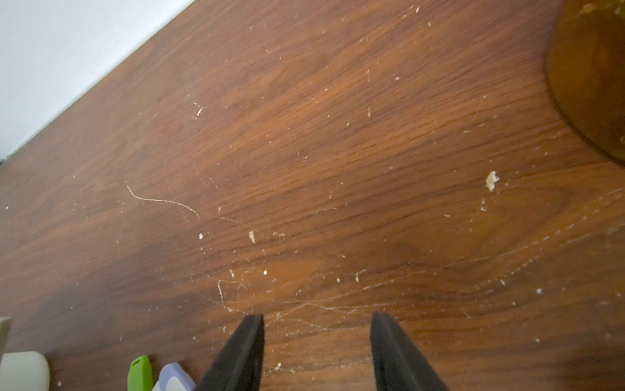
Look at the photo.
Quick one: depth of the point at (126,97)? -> 15.4 in
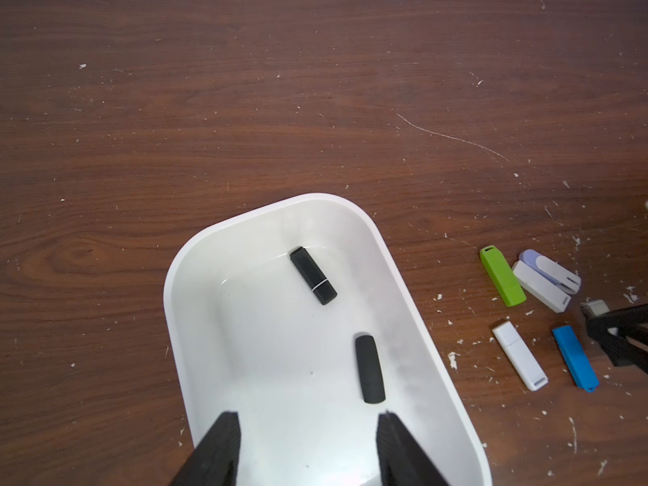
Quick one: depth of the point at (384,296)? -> 8.8 in
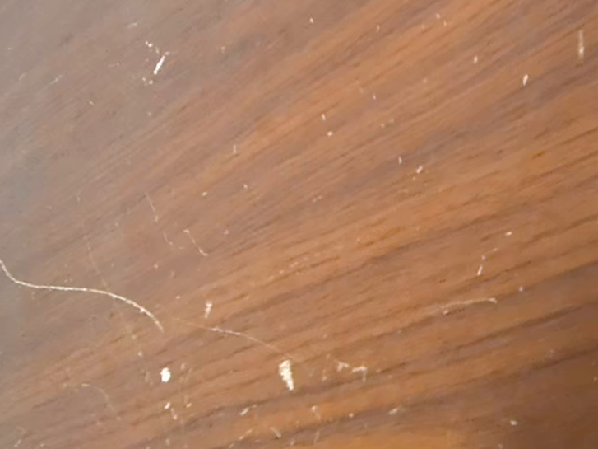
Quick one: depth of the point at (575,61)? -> 5.8 in
